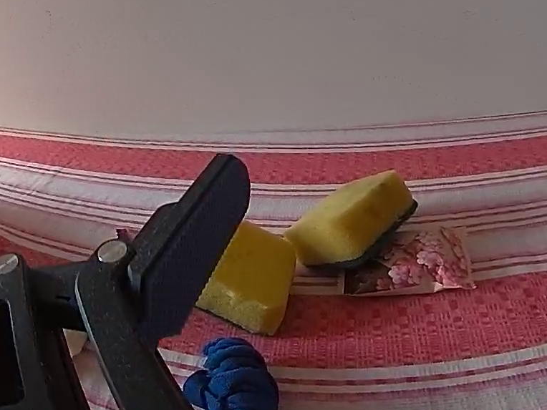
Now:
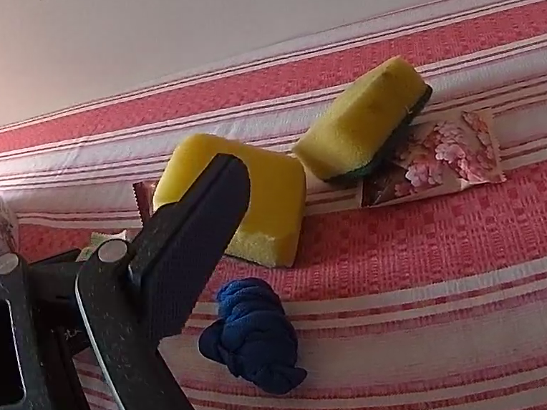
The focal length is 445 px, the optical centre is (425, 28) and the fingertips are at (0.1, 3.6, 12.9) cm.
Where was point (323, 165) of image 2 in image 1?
[314, 252]
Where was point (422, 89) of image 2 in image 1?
[410, 202]
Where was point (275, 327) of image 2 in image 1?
[262, 382]
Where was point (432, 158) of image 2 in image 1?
[413, 262]
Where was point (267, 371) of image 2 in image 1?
out of view
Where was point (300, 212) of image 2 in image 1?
[288, 288]
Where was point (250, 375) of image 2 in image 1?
out of view
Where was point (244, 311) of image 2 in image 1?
[232, 365]
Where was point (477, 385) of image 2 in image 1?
out of view
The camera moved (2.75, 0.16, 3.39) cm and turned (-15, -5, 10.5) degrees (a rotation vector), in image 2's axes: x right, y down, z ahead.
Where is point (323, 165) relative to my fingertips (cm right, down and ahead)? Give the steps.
Same point in image 1: (314, 252)
Lens distortion: noticeable, but triangulation still works here
With the camera's turn undone = (314, 252) rotated by (15, 5, -10.5) degrees = (391, 130)
Disparity in x = 391 − 323 = 68 px
Pixels from centre = 391 − 425 = -34 px
Depth = (focal length × move right − pixels from centre × move ahead) ÷ disparity = (445 × 2.75 − (-34) × 3.39) ÷ 68 = (1223.75 − (-115.26)) ÷ 68 = 1339.01 ÷ 68 = 19.7 cm
Right of the camera ≈ -4.8 cm
Down from the camera ≈ 6.4 cm
Offset = (right, down, depth) − fingertips = (-4.8, 6.4, 19.7) − (0.1, 3.6, 12.9) = (-4.9, 2.8, 6.8) cm
Between the fingers? no
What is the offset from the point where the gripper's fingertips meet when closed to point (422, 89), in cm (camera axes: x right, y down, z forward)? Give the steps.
Same point in image 1: (410, 202)
Lens distortion: small
With the camera's turn undone = (410, 202) rotated by (15, 5, -10.5) degrees = (468, 75)
Disparity in x = 468 − 422 = 46 px
Pixels from centre = 468 − 425 = 43 px
Depth = (focal length × move right − pixels from centre × move ahead) ÷ disparity = (445 × 2.75 − 43 × 3.39) ÷ 46 = (1223.75 − 145.77) ÷ 46 = 1077.98 ÷ 46 = 23.4 cm
Right of the camera = (x − centre x) × depth ÷ focal length = (422 − 425) × 23.4 ÷ 445 = -0.2 cm
Down from the camera = (y − centre y) × depth ÷ focal length = (89 − 28) × 23.4 ÷ 445 = 3.2 cm
Offset = (right, down, depth) − fingertips = (-0.2, 3.2, 23.4) − (0.1, 3.6, 12.9) = (-0.3, -0.4, 10.5) cm
Between the fingers? no
